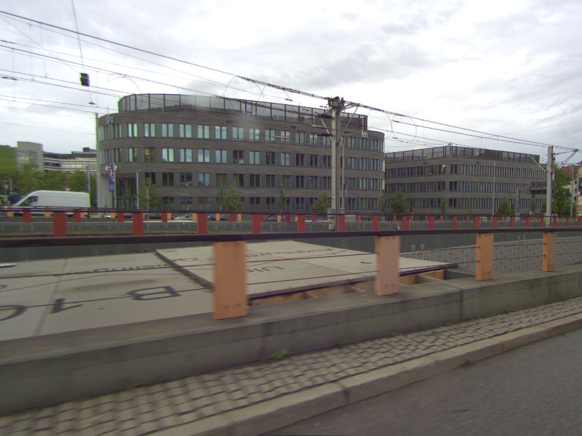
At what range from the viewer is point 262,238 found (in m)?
11.8

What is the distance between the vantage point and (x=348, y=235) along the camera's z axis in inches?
608

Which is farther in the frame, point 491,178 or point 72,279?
point 491,178

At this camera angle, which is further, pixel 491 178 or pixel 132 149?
pixel 491 178

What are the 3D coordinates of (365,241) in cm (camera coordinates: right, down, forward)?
(333, 102, 1596)

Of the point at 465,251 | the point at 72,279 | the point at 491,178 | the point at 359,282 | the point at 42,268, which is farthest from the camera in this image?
the point at 491,178

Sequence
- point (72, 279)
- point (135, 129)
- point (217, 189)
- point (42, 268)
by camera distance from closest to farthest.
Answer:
point (72, 279), point (42, 268), point (217, 189), point (135, 129)

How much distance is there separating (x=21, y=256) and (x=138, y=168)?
167ft

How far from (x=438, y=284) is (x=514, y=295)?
173cm

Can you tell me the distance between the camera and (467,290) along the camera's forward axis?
15.5 feet

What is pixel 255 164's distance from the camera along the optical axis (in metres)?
59.6

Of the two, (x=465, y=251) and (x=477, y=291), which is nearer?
(x=477, y=291)

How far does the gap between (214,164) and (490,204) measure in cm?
5291

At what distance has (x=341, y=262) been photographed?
6891 millimetres

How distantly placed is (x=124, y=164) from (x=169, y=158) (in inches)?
281

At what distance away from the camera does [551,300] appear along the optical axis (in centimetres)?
575

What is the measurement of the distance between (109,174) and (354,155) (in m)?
41.4

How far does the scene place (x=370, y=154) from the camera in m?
68.8

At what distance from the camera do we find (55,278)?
6565mm

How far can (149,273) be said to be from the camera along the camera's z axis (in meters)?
6.87

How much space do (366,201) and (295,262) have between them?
63.7m

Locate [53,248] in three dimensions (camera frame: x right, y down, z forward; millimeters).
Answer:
(-6523, 814, 10176)

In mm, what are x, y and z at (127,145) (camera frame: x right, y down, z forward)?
(-25238, -10855, 56886)
